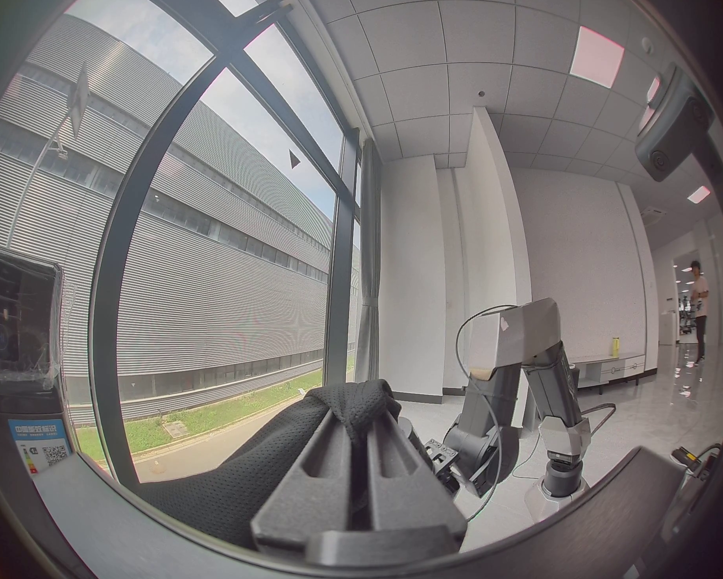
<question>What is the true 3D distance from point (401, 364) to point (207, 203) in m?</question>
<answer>2.06 metres</answer>
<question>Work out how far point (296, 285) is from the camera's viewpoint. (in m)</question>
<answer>1.21 metres</answer>
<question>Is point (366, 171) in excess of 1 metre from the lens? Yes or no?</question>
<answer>yes</answer>
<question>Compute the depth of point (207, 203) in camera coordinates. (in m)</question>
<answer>0.65 metres</answer>
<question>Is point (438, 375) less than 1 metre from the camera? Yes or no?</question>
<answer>no</answer>
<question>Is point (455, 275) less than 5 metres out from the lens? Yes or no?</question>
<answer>yes</answer>
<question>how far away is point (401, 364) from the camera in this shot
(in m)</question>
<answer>2.04 metres</answer>
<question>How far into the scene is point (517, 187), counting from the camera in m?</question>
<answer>2.17 metres</answer>
